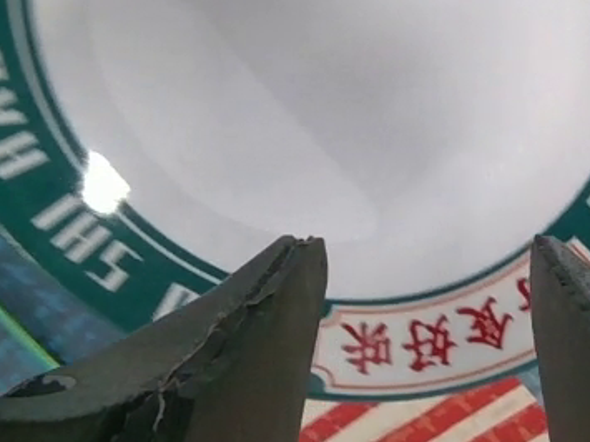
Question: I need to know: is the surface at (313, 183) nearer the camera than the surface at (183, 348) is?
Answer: nope

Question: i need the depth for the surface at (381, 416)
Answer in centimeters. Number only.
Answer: 24.2

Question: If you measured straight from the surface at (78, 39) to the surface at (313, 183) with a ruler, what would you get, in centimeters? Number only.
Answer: 6.9

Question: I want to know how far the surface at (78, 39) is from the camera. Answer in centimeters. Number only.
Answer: 18.9

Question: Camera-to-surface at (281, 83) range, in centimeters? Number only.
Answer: 18.4

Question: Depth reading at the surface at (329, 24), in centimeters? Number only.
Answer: 17.3

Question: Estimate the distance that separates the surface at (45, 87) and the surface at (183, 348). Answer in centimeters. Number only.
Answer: 12.7

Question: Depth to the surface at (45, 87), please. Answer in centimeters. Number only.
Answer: 19.6

